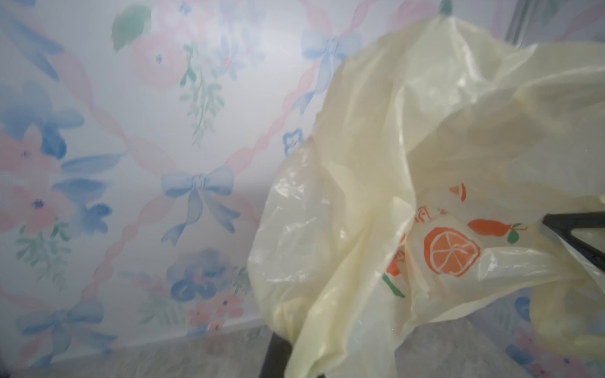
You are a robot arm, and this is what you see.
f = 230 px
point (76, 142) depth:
381 millimeters
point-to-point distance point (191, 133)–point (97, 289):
375 millimeters
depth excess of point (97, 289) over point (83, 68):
122 millimeters
